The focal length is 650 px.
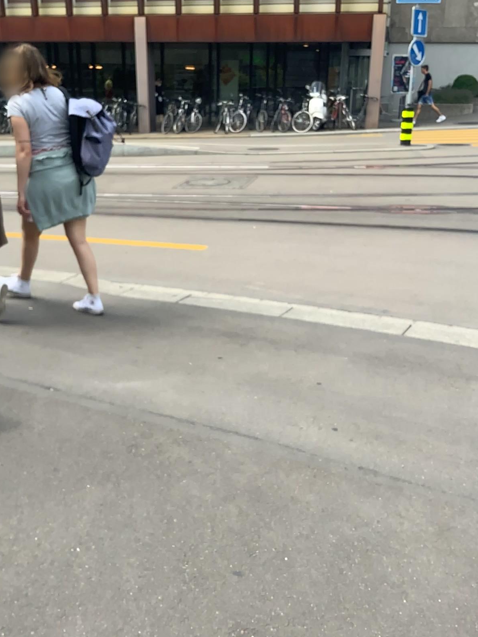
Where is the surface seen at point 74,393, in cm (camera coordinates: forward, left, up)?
(316, 80, -36)

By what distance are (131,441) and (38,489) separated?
17.8 inches

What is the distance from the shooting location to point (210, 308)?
4.38 meters

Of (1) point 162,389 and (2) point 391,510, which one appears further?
(1) point 162,389

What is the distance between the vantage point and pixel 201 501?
92.7 inches

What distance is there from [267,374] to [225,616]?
5.27 feet

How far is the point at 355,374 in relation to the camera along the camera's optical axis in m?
3.37

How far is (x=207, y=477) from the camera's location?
249 centimetres

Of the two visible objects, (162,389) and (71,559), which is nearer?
(71,559)

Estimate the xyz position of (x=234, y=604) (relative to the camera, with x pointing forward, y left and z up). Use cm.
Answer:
(191, 1, -82)

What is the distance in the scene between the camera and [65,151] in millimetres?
4001

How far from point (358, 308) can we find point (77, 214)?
1941 millimetres

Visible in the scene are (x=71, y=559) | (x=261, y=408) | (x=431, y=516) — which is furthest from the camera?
(x=261, y=408)

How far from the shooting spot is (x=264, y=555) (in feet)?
6.87

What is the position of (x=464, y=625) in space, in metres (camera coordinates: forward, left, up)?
(1.83, -0.62, -0.84)

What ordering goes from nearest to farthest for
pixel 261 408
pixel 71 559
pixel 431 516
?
pixel 71 559 < pixel 431 516 < pixel 261 408

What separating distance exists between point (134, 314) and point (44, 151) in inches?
46.1

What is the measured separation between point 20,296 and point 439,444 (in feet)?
9.95

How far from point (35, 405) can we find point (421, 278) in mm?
2948

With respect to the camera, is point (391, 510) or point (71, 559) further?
point (391, 510)

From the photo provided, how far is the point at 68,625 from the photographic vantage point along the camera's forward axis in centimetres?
183

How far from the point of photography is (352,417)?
9.62 feet

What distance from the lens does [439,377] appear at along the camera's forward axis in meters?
3.33
